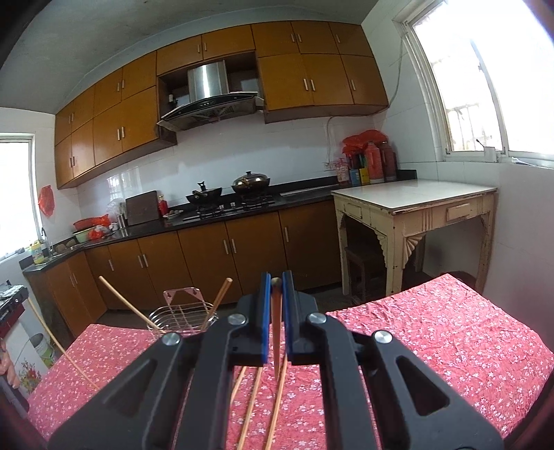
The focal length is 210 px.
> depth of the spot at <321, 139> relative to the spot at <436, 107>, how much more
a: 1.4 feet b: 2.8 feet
b
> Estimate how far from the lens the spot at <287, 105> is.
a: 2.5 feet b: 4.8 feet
b
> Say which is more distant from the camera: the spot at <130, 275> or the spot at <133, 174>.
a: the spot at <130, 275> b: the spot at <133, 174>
b
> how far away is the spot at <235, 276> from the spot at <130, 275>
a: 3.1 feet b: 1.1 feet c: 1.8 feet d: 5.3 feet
a
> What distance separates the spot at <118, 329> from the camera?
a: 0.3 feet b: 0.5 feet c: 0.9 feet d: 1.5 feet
d
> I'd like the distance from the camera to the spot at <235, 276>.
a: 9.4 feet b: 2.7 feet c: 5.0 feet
c
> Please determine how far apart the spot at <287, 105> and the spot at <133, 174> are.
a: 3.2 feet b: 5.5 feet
b
